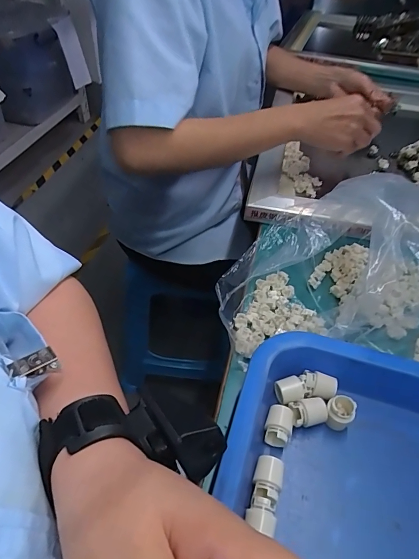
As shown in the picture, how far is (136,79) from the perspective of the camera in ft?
1.33

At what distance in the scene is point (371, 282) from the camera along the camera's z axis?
31.4 centimetres

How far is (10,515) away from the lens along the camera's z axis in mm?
149

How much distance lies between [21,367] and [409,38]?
1368 millimetres

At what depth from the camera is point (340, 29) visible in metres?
1.32

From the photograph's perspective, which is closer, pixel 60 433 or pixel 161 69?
pixel 60 433

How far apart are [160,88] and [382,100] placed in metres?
0.42

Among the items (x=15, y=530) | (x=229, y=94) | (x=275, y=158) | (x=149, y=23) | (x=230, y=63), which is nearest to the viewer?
(x=15, y=530)

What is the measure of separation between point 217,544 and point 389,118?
0.90m

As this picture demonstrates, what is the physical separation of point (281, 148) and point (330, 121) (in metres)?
0.07

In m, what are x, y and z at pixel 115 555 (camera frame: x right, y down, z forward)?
(-0.033, 0.097, 0.128)

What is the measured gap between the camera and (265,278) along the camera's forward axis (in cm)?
40.8

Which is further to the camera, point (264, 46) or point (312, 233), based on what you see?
point (264, 46)

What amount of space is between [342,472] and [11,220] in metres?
0.31

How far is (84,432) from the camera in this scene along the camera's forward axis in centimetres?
18.4

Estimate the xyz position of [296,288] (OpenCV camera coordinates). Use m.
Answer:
(0.097, 0.010, 0.405)

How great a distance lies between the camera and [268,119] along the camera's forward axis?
47.1cm

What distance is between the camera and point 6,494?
0.15m

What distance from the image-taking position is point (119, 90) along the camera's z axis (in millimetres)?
412

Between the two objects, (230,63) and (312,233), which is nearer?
(312,233)

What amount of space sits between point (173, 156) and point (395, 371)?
0.33m

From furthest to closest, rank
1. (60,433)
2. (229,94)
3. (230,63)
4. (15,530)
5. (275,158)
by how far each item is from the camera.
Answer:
(229,94) → (230,63) → (275,158) → (60,433) → (15,530)

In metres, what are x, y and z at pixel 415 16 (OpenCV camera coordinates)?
(0.634, -0.810, 1.127)
